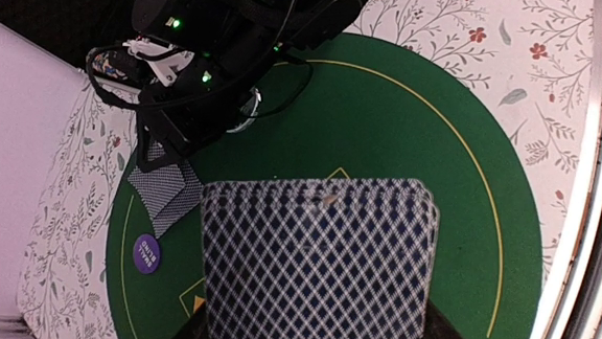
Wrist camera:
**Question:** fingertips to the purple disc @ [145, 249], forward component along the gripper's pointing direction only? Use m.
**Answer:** 0.212 m

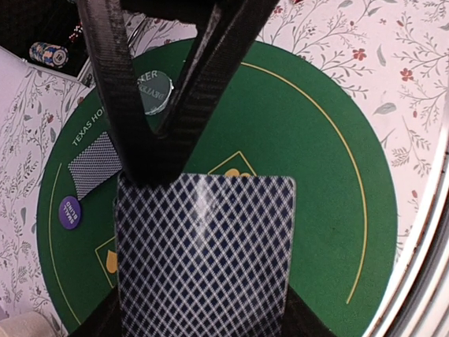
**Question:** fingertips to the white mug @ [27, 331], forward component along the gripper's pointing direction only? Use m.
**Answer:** 0.080 m

